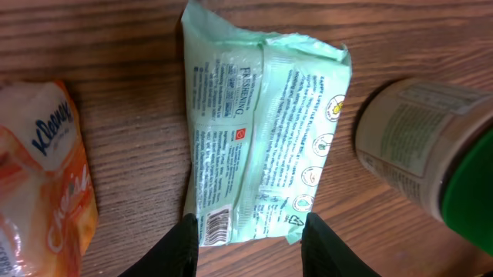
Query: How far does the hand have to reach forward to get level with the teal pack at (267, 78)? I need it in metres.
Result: It's 0.03 m.
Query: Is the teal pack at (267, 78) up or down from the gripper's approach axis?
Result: Move up.
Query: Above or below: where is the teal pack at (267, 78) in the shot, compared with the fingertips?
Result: The teal pack at (267, 78) appears above the fingertips in the shot.
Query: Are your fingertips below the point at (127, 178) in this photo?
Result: Yes.
